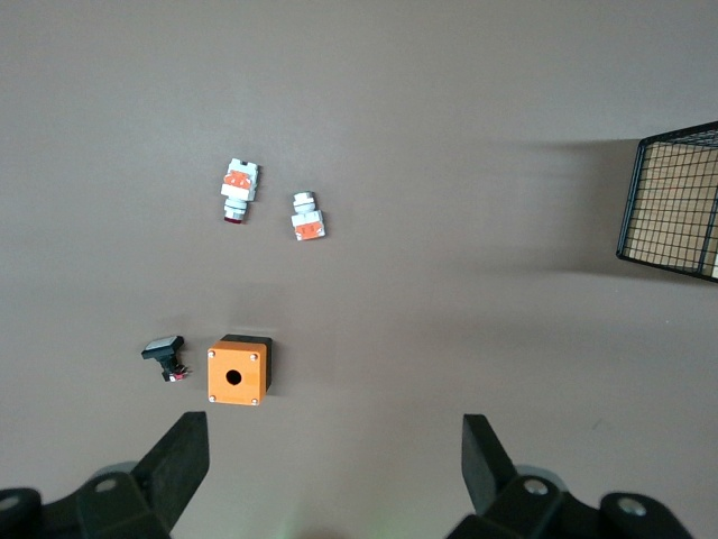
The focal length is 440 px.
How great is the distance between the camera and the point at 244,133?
0.586 m

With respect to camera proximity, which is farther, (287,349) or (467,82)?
(287,349)

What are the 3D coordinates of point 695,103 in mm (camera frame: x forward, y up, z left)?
(547, 216, -422)

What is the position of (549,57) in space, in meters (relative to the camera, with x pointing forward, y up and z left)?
(0.548, 0.275, -0.237)

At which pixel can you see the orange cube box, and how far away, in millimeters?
[239, 372], 584 millimeters

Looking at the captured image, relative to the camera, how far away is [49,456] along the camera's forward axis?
0.686 metres

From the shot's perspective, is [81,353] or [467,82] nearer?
[467,82]

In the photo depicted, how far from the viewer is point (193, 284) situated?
0.626 metres

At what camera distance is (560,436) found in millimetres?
633

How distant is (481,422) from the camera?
14.1cm

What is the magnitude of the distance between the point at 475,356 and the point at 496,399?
73 mm

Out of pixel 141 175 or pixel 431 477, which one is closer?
pixel 141 175

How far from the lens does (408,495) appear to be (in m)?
0.664

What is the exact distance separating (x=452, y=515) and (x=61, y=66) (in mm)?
856

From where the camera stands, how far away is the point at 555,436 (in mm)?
633

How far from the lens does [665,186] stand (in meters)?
0.542

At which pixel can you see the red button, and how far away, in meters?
(238, 191), 0.571 meters

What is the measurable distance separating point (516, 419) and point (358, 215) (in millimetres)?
375

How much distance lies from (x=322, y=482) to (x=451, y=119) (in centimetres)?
56.2
